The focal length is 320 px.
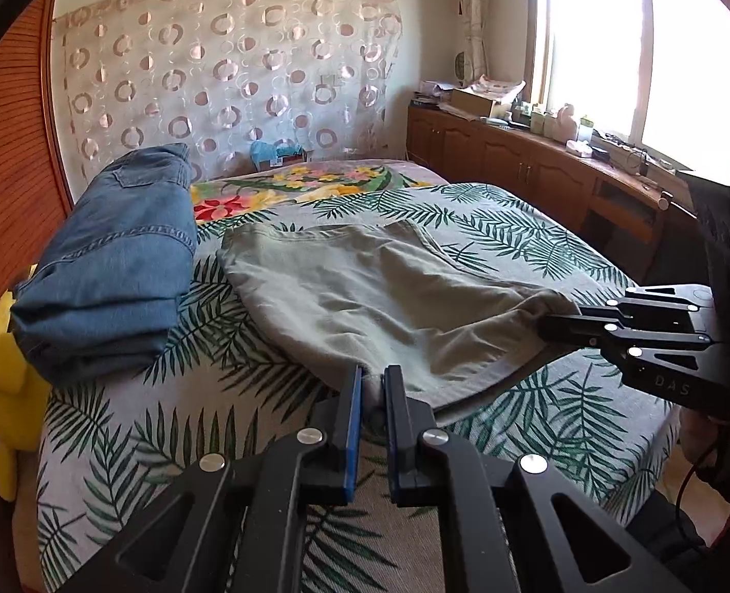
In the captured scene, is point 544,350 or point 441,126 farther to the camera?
point 441,126

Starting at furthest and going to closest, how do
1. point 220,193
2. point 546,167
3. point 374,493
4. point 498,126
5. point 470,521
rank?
point 498,126 → point 546,167 → point 220,193 → point 374,493 → point 470,521

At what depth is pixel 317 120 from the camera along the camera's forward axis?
6.001ft

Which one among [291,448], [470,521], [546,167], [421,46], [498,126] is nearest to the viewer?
[470,521]

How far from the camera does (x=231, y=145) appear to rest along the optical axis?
1.706 meters

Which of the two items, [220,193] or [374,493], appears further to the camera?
[220,193]

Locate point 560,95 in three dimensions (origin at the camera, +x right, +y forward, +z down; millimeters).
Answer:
(1225, 1431, -1281)

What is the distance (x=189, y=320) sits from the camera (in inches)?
9.90

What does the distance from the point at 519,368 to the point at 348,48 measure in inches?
85.35

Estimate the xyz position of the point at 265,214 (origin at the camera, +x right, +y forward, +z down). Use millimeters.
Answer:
(-133, 405, -110)

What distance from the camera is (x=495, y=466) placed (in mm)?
68

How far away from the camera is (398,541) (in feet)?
0.425

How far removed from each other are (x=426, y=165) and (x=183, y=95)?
1.664 meters

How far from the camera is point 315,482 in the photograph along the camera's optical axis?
6.6 centimetres

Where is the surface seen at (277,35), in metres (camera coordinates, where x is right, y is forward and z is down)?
(-0.532, 1.372, -1.559)

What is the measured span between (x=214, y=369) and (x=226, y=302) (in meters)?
0.078

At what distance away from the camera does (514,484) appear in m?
0.060

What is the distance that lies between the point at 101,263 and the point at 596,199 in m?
1.536

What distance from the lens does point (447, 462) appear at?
2.58 inches

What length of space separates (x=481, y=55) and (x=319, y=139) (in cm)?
127.9

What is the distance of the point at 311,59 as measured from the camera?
1555mm

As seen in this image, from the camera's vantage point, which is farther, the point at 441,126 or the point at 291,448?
the point at 441,126

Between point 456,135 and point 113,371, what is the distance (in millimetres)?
2007
